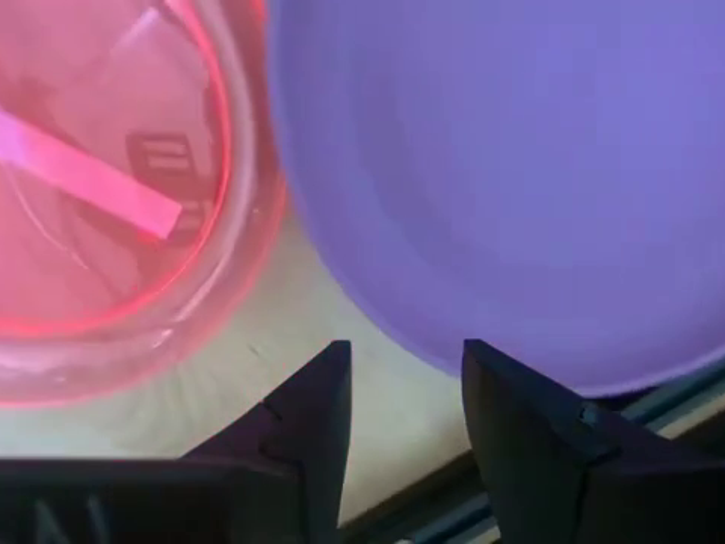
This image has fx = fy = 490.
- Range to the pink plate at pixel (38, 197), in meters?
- Approximately 0.138 metres
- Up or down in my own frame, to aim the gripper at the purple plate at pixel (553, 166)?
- Up
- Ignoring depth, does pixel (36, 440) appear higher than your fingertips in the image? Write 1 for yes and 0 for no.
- 0
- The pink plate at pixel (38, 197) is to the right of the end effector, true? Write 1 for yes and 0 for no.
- 0
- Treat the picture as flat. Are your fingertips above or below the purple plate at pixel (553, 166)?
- Below
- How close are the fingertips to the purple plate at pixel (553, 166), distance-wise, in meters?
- Approximately 0.087 metres
